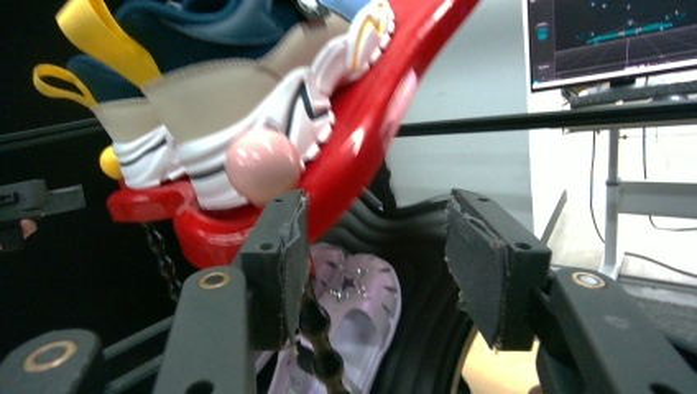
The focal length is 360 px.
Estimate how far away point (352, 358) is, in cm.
30.0
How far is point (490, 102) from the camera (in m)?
1.534
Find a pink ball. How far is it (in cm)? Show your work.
Position in the image: (263, 168)
Endpoints: (231, 183), (293, 146)
Size in the image = sqrt((293 - 231)^2 + (183 - 146)^2) = 72 px
Real size ≈ 3.5 cm
Depth = focal length * real size / size in the image = 360 * 3.5 / 72 = 17.5 cm
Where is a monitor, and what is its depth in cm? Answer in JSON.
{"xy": [612, 36], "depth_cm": 124.3}
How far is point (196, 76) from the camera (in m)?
0.171
